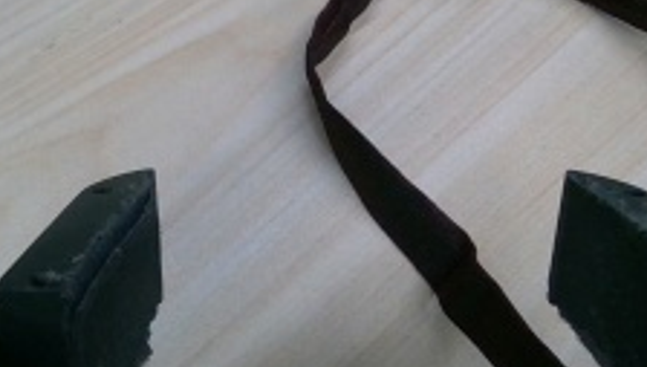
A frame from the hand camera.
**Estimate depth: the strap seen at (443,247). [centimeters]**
14.6 cm

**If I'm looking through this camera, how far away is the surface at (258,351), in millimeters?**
138 mm

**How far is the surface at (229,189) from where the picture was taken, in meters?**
0.154 m

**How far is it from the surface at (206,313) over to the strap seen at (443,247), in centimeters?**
5.6 cm

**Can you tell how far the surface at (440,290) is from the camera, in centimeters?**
14.4 cm

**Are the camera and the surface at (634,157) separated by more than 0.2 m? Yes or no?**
no

